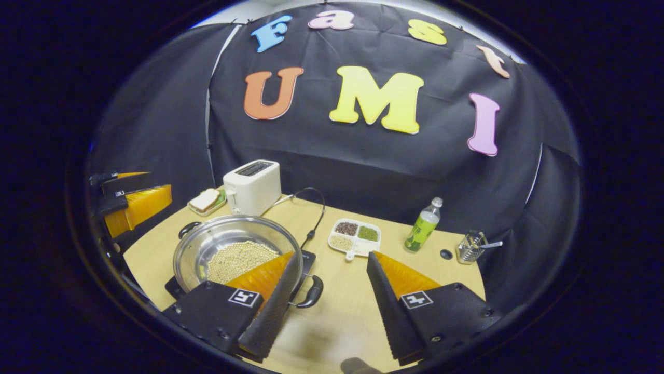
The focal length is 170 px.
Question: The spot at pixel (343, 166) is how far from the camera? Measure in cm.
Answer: 68.4 cm

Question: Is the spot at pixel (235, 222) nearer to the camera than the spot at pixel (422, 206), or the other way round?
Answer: the spot at pixel (235, 222)

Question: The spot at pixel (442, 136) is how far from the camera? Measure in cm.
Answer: 53.4 cm

